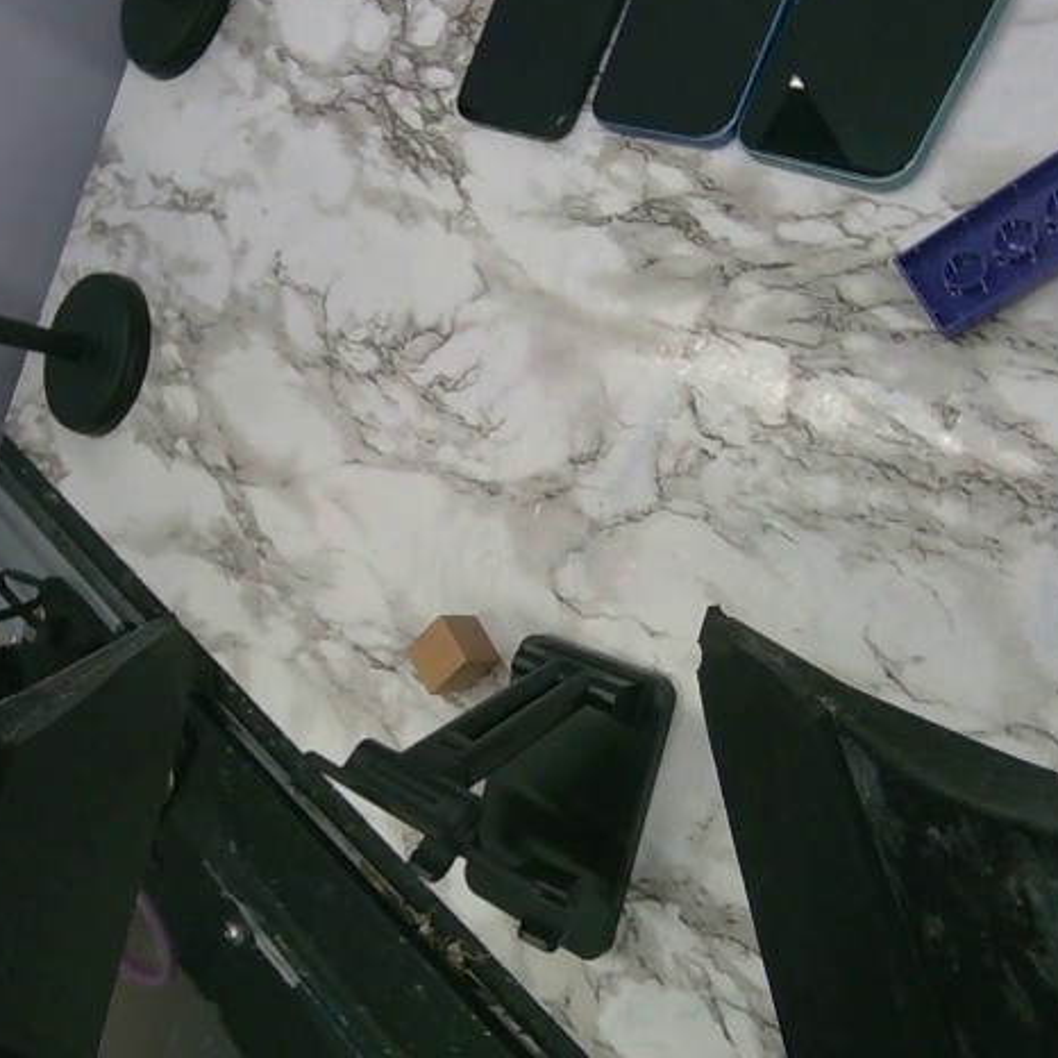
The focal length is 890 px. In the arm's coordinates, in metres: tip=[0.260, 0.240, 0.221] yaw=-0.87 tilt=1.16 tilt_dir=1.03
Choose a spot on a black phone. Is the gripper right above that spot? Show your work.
Black phone: at (695, 30)
Going straight down, the gripper lands at: (814, 655)
Offset right in the image ≈ -0.022 m
Offset up in the image ≈ 0.247 m
Image right, in the arm's axes = (cos(yaw), sin(yaw)) = (cos(-0.87), sin(-0.87)) = (0.645, -0.764)
Image up, in the arm's axes = (-sin(yaw), cos(yaw)) = (0.764, 0.645)
Move = offset right × image right + offset up × image up = -0.022 × (0.645, -0.764) + 0.247 × (0.764, 0.645) = (0.175, 0.176) m
Goal = tip + move = (0.260, 0.240) + (0.175, 0.176) = (0.435, 0.416) m
Distance to move = √(0.175² + 0.176²) = 0.248 m
Lined up (within 0.02 m)? 0.248 ≥ 0.02, so no
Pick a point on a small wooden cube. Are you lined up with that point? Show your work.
Small wooden cube: at (455, 655)
Going straight down, the gripper lands at: (814, 655)
Offset right in the image ≈ -0.140 m
Offset up in the image ≈ 0.003 m
Image right, in the arm's axes = (cos(yaw), sin(yaw)) = (cos(-0.87), sin(-0.87)) = (0.645, -0.764)
Image up, in the arm's axes = (-sin(yaw), cos(yaw)) = (0.764, 0.645)
Move = offset right × image right + offset up × image up = -0.140 × (0.645, -0.764) + 0.003 × (0.764, 0.645) = (-0.088, 0.109) m
Goal = tip + move = (0.260, 0.240) + (-0.088, 0.109) = (0.172, 0.349) m
Distance to move = √((-0.088)² + 0.109²) = 0.140 m
Lined up (within 0.02 m)? 0.140 ≥ 0.02, so no
